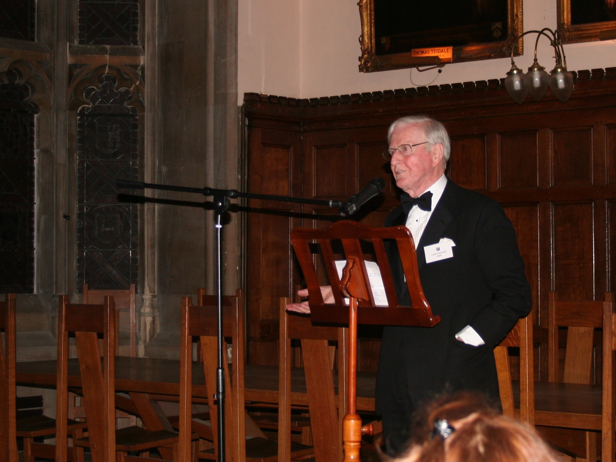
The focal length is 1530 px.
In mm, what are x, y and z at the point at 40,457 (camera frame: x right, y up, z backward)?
(-1399, -1182, -7963)

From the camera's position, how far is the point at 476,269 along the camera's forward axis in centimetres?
477

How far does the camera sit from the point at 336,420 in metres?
6.05

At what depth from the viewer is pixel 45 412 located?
11.5 metres

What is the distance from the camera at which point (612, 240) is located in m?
10.2

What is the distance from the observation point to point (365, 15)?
11.9 m

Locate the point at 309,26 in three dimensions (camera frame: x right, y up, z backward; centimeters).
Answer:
(1, 169, -1260)

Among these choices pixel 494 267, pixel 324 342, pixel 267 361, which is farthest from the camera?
pixel 267 361

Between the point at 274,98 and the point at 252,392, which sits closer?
the point at 252,392

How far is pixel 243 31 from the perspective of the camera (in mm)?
11792

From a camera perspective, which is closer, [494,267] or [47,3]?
[494,267]

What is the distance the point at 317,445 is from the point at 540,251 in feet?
15.7

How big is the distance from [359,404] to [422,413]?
4.19 meters

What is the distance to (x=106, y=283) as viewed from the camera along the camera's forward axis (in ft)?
39.7

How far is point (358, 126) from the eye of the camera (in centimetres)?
1185

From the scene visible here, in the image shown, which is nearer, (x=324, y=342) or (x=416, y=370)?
(x=416, y=370)

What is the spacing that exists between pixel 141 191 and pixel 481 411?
10.4m

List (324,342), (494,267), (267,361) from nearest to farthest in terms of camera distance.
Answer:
(494,267) → (324,342) → (267,361)

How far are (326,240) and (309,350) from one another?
2059mm

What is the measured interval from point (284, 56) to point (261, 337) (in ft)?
7.69

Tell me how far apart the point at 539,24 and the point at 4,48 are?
4060mm

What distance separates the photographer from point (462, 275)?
471 cm

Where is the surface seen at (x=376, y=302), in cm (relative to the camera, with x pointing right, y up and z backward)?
(19, -20, -417)
